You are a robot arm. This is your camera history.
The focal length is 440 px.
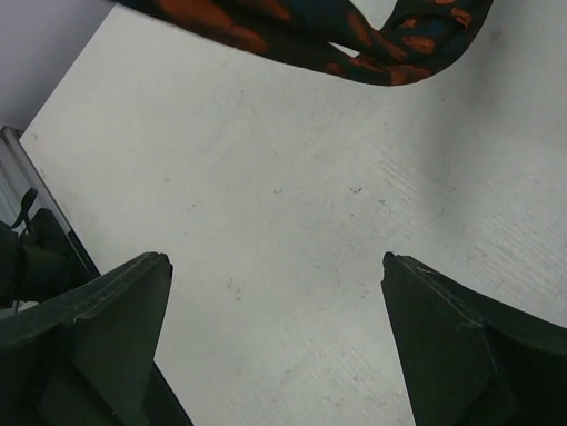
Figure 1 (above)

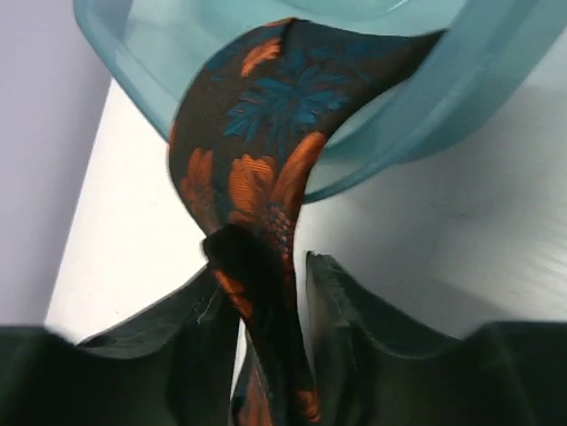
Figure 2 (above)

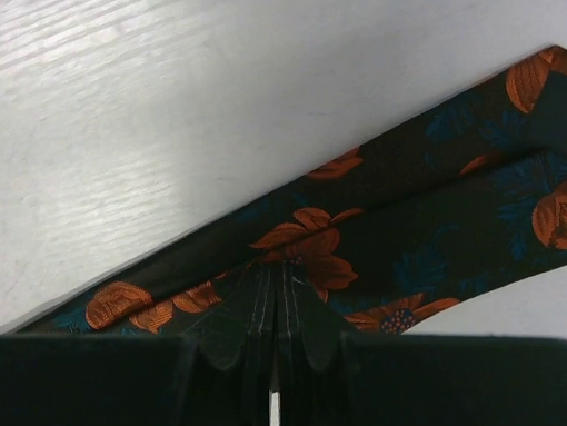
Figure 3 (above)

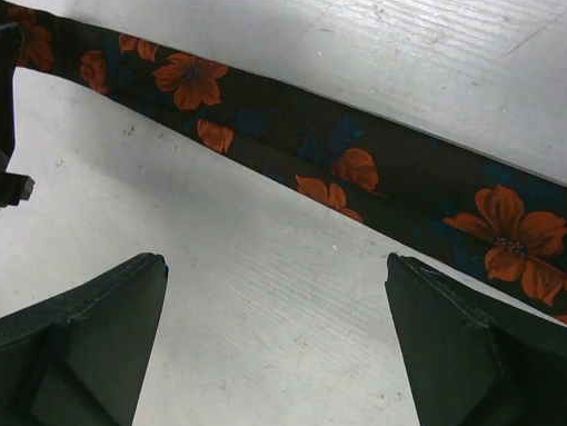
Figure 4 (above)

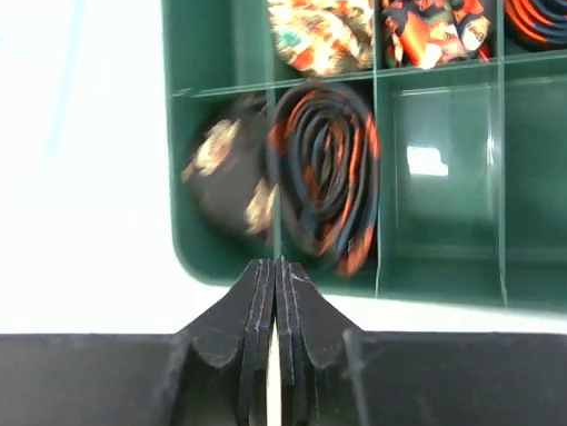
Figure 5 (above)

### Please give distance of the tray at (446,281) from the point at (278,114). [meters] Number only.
0.127

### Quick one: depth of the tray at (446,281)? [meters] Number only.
0.234

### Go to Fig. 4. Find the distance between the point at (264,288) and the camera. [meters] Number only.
0.256

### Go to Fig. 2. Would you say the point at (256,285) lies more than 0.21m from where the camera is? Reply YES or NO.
NO.

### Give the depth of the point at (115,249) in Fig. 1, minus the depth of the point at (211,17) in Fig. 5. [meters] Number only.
0.229

